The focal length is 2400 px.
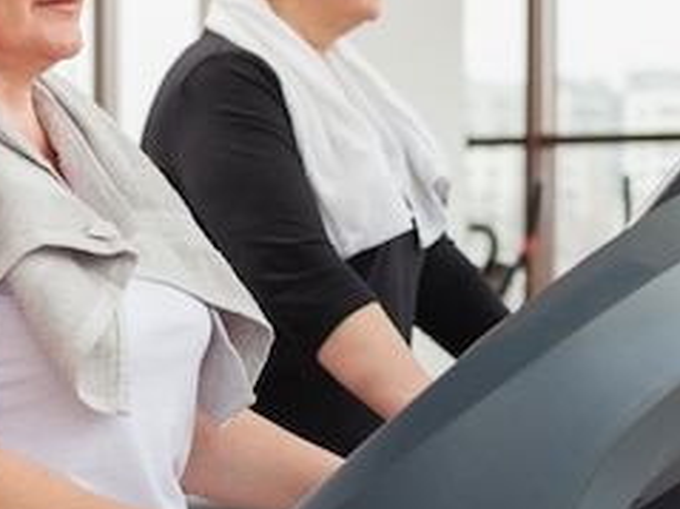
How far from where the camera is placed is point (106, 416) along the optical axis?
1.45 m

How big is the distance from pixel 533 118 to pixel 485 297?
224 inches

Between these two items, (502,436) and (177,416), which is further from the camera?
(177,416)

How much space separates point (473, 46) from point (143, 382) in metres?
7.02

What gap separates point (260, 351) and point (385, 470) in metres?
0.54

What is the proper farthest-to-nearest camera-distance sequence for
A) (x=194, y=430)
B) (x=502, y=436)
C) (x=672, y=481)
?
1. (x=194, y=430)
2. (x=672, y=481)
3. (x=502, y=436)

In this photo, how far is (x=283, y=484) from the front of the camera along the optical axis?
1.67 metres

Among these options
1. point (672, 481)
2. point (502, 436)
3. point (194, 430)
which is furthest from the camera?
point (194, 430)

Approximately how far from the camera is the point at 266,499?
1.66m

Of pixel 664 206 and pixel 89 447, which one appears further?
pixel 89 447

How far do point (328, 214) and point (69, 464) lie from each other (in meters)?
1.04

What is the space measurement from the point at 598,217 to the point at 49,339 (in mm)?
6936

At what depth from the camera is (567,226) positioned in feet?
27.3

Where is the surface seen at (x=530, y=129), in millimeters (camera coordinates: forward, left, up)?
(8322, -659, 433)

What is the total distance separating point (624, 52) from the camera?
8.08 meters

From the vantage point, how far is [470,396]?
3.51 ft

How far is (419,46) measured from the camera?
6.35 metres

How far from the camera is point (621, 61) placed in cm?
810

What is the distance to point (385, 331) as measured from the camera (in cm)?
231

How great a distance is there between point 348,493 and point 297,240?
48.7 inches

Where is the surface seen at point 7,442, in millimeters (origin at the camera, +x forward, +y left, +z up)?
(1424, 198, -112)

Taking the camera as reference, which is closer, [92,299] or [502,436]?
[502,436]

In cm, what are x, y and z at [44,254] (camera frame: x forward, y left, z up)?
(140, 17, 0)
